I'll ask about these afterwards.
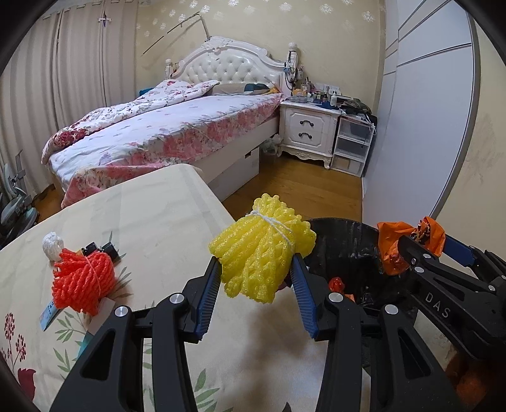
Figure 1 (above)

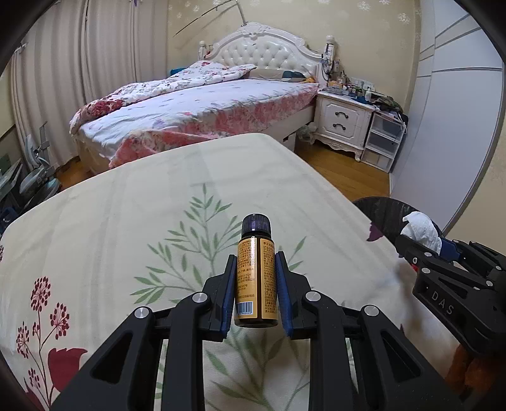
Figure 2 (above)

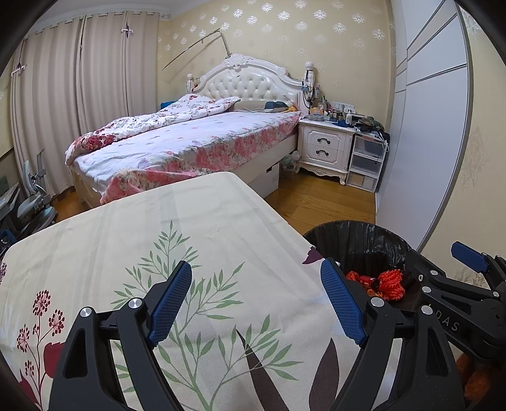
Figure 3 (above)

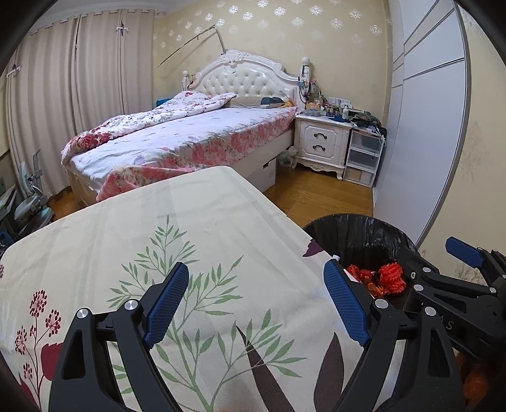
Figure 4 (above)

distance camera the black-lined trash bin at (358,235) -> 39.0 cm
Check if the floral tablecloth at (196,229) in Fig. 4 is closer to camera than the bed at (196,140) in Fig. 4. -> yes
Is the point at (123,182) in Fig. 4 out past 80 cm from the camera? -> no
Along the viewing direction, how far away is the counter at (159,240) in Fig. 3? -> 26.5 cm
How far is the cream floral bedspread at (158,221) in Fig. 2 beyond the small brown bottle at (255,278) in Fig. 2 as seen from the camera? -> 11.1 cm
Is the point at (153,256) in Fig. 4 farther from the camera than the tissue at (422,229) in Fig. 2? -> yes
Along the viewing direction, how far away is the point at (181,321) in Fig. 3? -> 16.6 cm
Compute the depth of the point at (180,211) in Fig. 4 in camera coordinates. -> 30.6 cm
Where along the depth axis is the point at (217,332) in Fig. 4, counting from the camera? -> 15.3 cm
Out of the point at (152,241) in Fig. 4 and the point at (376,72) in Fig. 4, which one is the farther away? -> the point at (376,72) in Fig. 4
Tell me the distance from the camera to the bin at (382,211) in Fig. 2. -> 35.5 cm
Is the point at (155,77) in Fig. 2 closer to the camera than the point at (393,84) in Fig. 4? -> no
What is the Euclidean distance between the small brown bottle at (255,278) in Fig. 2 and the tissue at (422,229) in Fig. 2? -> 14.9 cm
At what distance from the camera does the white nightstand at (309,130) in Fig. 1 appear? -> 157.0 cm
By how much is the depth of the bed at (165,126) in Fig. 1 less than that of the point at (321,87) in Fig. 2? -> 83.6 cm
